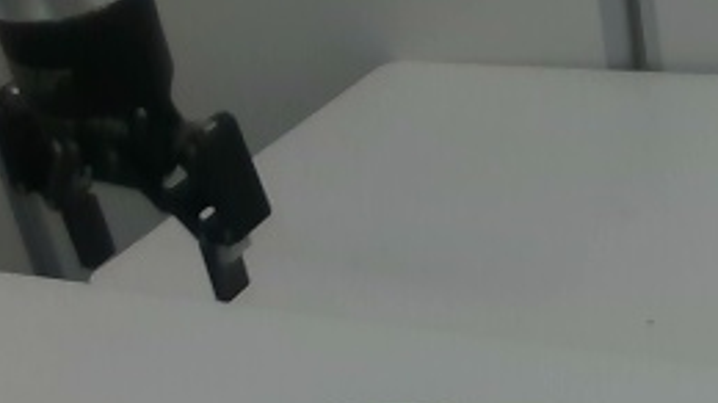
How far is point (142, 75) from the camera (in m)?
0.80
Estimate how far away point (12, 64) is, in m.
0.79
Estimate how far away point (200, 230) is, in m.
0.84
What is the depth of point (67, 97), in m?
0.79
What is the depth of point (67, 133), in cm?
84.2
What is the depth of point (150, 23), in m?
0.80
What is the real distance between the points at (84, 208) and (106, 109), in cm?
11.4
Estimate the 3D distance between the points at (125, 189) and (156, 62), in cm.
7.6
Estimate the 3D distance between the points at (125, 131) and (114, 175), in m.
0.03
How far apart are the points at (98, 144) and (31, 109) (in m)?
0.04
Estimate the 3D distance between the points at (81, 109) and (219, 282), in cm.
11.5
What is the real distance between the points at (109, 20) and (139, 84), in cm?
3.3
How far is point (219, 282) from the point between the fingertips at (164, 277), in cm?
5.3
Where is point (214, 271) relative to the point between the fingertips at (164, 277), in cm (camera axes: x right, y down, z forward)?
3.6, 0.1, -4.1
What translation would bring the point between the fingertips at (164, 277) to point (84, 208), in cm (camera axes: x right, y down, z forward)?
-4.2, -3.6, -0.4
